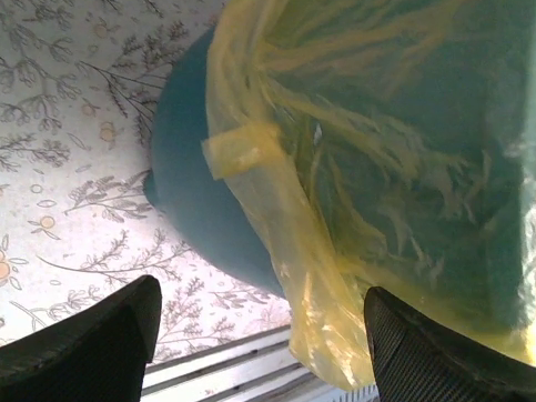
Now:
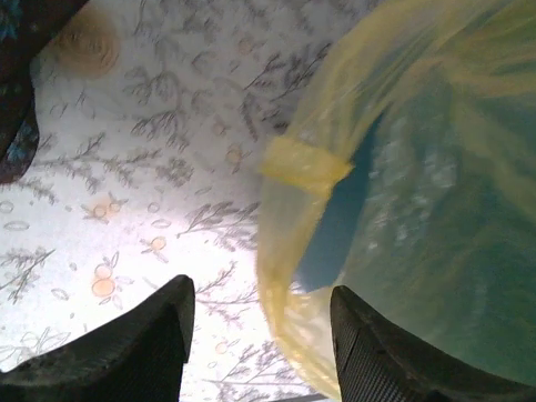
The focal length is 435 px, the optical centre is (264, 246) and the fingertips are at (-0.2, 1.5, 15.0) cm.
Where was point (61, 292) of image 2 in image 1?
out of view
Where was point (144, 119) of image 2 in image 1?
[12, 105]
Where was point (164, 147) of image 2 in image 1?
[37, 130]
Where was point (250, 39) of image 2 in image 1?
[104, 24]
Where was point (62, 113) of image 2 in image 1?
out of view
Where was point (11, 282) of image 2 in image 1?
out of view
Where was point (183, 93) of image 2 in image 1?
[47, 78]
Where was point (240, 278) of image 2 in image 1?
[133, 245]
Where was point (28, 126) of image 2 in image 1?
out of view
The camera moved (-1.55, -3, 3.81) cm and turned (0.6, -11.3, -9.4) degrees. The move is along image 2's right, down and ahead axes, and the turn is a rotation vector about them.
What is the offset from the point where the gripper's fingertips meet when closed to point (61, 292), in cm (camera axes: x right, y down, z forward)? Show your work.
Match in image 1: out of view, so can't triangulate
Depth ≈ 25.5 cm
Right of the camera = (x − centre x) × depth ÷ focal length = (61 − 264) × 25.5 ÷ 435 = -11.9 cm
Down from the camera = (y − centre y) × depth ÷ focal length = (292 − 246) × 25.5 ÷ 435 = 2.7 cm
From the fingertips = (right, down, depth) − fingertips = (-11.9, 2.7, 25.5) − (-0.2, 1.5, 15.0) = (-11.7, 1.2, 10.5) cm
Would closing now pinch that exact spot? no
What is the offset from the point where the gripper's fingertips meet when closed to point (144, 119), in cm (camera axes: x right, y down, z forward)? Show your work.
Match in image 1: (12, 105)
Lens distortion: small
Corrected for the turn = (12, 105) rotated by (-0.6, 11.3, 9.4) degrees = (139, 92)
Disparity in y = 92 − 119 = -27 px
Pixels from centre = 92 − 246 = -154 px
Depth = (focal length × move down − pixels from centre × move ahead) ÷ disparity = (435 × (-3) − (-154) × 3.81) ÷ (-27) = (-1305 − (-586.74)) ÷ (-27) = -718.26 ÷ (-27) = 26.6 cm
Right of the camera = (x − centre x) × depth ÷ focal length = (144 − 264) × 26.6 ÷ 435 = -7.3 cm
Down from the camera = (y − centre y) × depth ÷ focal length = (119 − 246) × 26.6 ÷ 435 = -7.8 cm
From the fingertips = (right, down, depth) − fingertips = (-7.3, -7.8, 26.6) − (-0.2, 1.5, 15.0) = (-7.1, -9.3, 11.6) cm
Would closing now pinch that exact spot? no
